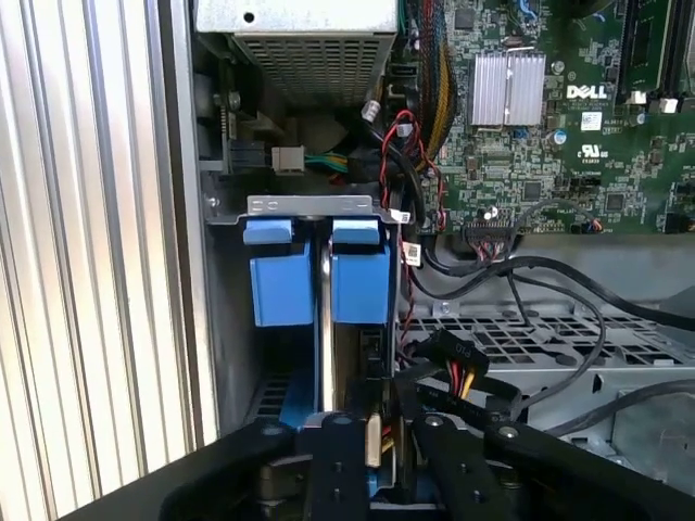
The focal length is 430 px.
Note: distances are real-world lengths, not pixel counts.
- What is the direct line distance between the spot at (603, 160) and the spot at (58, 366)? Reply in plain English.
- Roughly 42.6 centimetres.
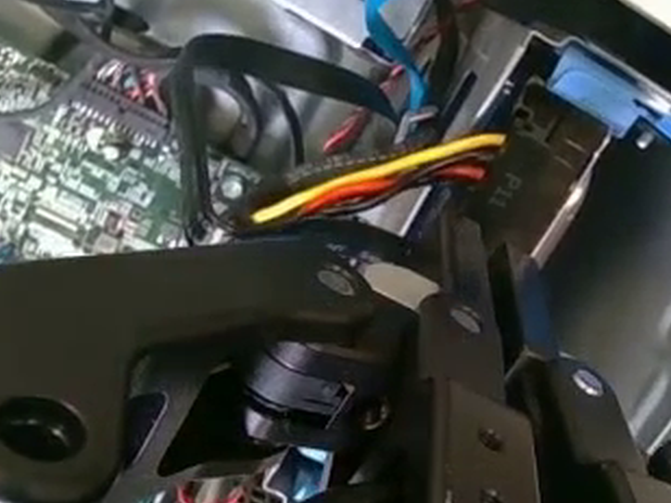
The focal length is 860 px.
- What is the direct line distance between the spot at (400, 44) and the spot at (29, 302)? Reply in plain English.
- Roughly 11.8 centimetres.
